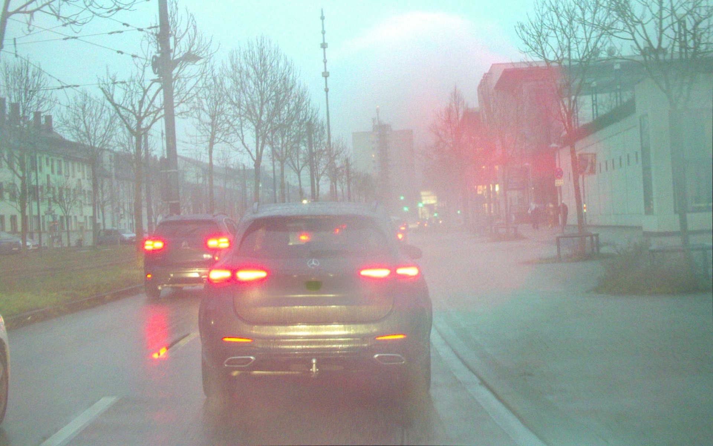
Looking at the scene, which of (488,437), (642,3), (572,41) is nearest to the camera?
(488,437)

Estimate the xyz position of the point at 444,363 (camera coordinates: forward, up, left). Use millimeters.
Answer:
(9297, -1051, -660)

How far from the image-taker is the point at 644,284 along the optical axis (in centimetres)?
1932

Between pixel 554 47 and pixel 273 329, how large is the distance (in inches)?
1031

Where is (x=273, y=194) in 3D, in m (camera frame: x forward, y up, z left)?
(9.36, 0.17, 0.59)

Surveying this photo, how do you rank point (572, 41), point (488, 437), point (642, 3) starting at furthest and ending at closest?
point (572, 41)
point (642, 3)
point (488, 437)

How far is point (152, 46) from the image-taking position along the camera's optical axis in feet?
109

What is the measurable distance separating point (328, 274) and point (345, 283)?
147 mm

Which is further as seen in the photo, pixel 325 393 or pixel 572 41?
pixel 572 41

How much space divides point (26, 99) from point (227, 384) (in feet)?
183

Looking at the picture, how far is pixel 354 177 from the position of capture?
9.35 m

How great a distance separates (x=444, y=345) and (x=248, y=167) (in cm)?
194

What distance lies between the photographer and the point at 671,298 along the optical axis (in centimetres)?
1846

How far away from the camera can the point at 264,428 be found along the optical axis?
922 centimetres

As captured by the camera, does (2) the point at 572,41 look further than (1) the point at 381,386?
Yes

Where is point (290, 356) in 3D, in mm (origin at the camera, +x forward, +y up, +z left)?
(9324, -1005, 469)

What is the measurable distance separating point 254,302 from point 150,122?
25.6 metres

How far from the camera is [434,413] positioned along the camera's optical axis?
9283mm

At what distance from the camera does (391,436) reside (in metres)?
9.18

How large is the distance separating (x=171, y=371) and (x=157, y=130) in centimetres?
2571

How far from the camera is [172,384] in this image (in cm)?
928

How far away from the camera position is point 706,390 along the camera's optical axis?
9.80 meters

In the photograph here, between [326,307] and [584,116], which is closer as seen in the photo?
[326,307]
